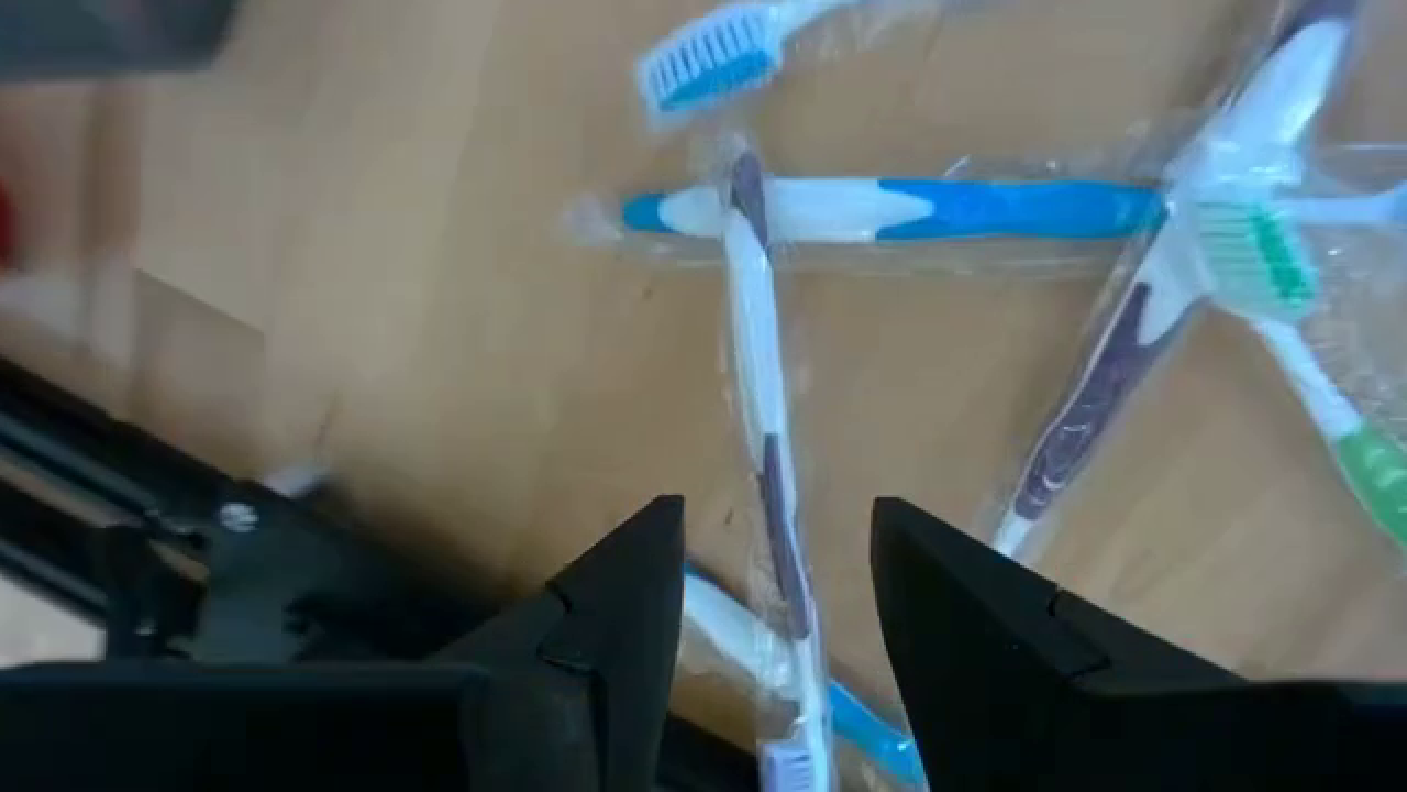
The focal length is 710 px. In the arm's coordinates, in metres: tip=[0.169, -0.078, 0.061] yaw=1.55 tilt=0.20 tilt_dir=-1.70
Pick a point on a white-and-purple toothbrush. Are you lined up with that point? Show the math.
White-and-purple toothbrush: at (757, 441)
Going straight down, the gripper lands at: (810, 386)
Offset right in the image ≈ -0.012 m
Offset up in the image ≈ -0.010 m
Image right, in the arm's axes = (cos(yaw), sin(yaw)) = (cos(1.55), sin(1.55)) = (0.021, 1.000)
Image up, in the arm's axes = (-sin(yaw), cos(yaw)) = (-1.000, 0.021)
Move = offset right · image right + offset up · image up = -0.012 · (0.021, 1.000) + (-0.010) · (-1.000, 0.021) = (0.010, -0.012) m
New position = tip + move = (0.169, -0.078) + (0.010, -0.012) = (0.179, -0.090) m
Length of the move = √(0.010² + (-0.012)²) = 0.016 m
Lined up (within 0.02 m)? 0.016 < 0.02, so yes
